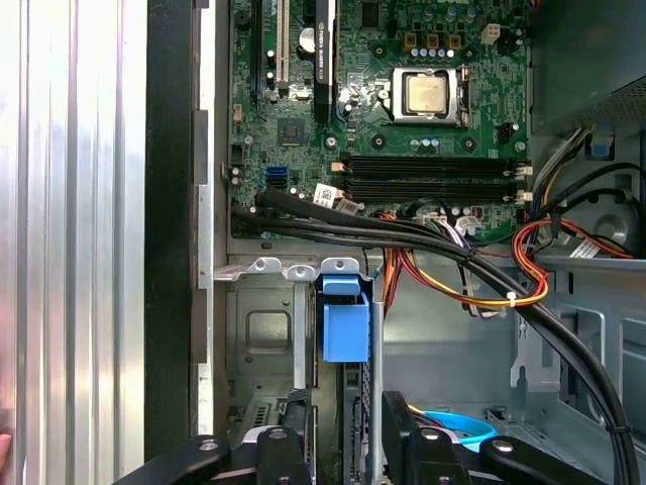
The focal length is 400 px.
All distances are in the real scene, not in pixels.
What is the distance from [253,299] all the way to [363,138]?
160 millimetres

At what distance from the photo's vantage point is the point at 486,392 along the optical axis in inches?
13.54

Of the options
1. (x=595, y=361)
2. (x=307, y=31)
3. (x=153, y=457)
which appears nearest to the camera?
(x=153, y=457)

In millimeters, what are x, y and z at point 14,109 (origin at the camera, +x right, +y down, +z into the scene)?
(-258, -115, 330)

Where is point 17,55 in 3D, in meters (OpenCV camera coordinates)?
(-0.256, -0.161, 0.331)

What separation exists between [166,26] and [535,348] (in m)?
0.299

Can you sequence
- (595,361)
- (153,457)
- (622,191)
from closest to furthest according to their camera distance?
(153,457)
(595,361)
(622,191)

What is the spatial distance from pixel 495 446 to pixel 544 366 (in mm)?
216

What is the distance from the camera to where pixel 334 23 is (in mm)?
254

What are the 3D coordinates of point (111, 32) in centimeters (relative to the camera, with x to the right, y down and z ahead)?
(-17.9, -18.1, 33.4)

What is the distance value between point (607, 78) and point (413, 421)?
0.850ft

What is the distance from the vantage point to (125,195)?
0.333m

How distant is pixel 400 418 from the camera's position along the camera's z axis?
12.5 centimetres

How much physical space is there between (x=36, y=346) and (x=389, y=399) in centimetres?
32.6

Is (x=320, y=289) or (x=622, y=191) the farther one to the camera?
(x=622, y=191)

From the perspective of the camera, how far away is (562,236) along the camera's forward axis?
0.995 feet

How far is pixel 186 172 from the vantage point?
6.45 inches

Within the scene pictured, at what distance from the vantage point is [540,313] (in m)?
0.243

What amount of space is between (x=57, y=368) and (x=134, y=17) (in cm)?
30.3

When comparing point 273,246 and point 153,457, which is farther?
point 273,246

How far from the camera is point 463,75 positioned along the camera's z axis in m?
0.324

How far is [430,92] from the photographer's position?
0.321 metres

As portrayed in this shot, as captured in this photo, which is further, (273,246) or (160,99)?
(273,246)
